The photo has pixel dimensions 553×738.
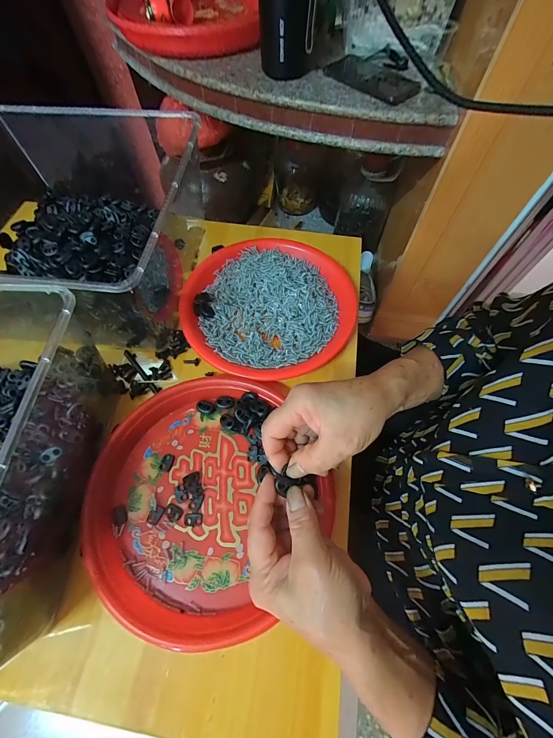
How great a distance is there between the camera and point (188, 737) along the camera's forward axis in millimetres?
240

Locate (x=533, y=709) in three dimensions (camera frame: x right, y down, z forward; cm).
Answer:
(12.6, 16.7, 15.0)

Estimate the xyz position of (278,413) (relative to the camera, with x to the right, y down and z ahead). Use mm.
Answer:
(1, 34, 237)

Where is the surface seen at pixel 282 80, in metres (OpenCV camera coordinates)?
(0.010, -0.505, 0.535)

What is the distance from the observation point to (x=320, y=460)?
0.225 m

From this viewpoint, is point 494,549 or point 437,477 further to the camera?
point 437,477

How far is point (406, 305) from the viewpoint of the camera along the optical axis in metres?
0.872

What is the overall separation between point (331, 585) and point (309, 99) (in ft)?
2.204

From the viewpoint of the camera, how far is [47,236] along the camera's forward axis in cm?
40.7

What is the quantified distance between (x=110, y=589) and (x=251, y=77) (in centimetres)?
77.1

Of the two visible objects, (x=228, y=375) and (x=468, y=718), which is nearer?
(x=468, y=718)

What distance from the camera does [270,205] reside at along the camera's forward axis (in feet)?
3.872

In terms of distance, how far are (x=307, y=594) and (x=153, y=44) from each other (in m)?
0.843

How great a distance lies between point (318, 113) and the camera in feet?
1.718

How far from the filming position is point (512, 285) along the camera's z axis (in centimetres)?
75.3

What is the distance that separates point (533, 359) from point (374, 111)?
20.46 inches

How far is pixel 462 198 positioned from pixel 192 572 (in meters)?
0.773

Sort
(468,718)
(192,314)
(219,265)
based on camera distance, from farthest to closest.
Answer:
(219,265) > (192,314) > (468,718)

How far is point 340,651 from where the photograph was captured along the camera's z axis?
0.191 meters

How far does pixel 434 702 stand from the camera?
0.196 meters

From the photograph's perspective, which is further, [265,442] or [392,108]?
[392,108]

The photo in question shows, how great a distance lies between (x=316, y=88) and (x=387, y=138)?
149 millimetres

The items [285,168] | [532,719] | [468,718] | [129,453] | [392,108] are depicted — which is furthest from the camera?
[285,168]
